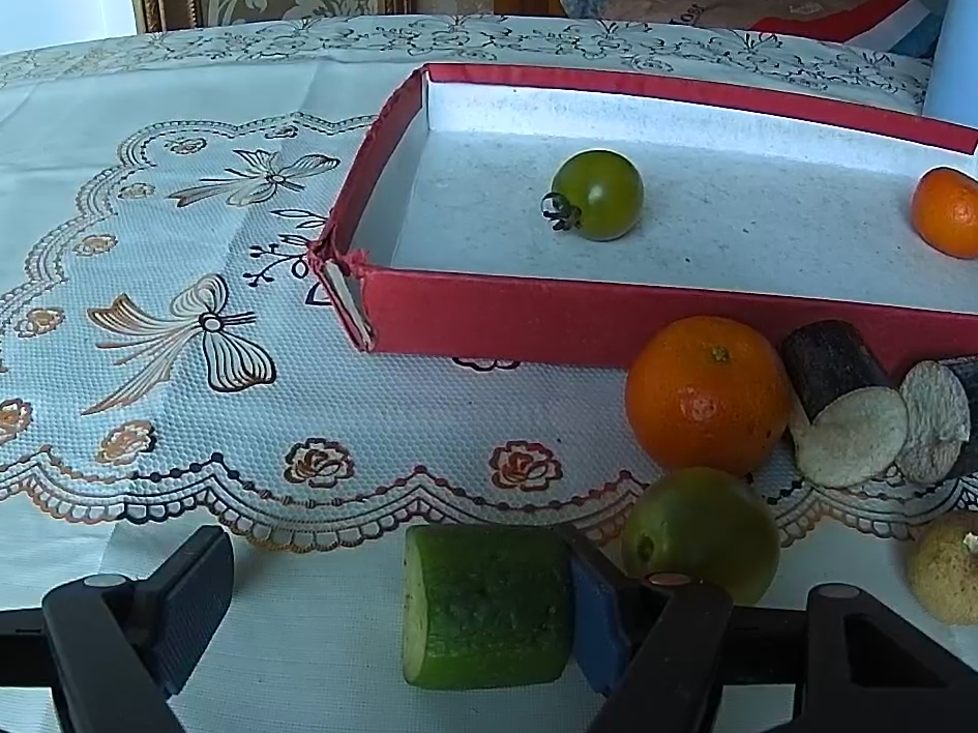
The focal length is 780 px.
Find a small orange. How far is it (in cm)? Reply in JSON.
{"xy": [958, 213], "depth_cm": 25.8}
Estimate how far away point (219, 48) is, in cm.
53.9
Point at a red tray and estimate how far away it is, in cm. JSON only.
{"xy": [500, 316], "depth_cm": 21.0}
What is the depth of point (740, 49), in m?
0.543
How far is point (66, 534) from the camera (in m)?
0.178
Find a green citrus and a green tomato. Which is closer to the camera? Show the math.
Green citrus: pixel (703, 537), depth ~ 14.3 cm
Green tomato: pixel (596, 196), depth ~ 26.6 cm
Comparison: 14.3 < 26.6
Closer to the camera: green citrus
